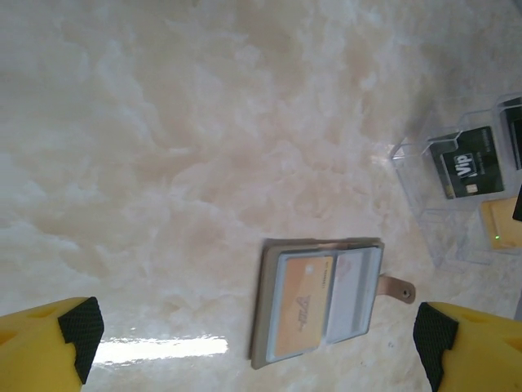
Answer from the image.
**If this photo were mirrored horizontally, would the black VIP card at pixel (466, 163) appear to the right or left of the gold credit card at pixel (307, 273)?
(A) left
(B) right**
A

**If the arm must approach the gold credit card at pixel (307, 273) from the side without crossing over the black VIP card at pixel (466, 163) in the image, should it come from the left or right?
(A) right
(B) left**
B

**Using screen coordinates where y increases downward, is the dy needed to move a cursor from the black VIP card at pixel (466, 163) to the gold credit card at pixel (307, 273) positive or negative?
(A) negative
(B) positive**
B

